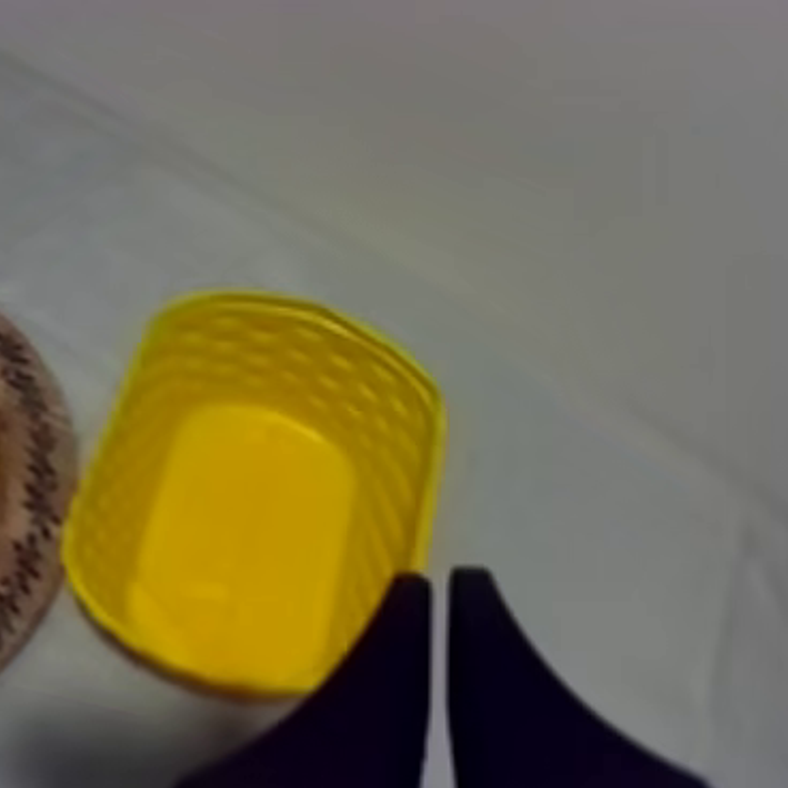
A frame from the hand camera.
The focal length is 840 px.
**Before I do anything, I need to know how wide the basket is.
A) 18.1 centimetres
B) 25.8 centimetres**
A)

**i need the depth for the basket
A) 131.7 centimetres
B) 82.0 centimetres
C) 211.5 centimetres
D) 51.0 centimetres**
D)

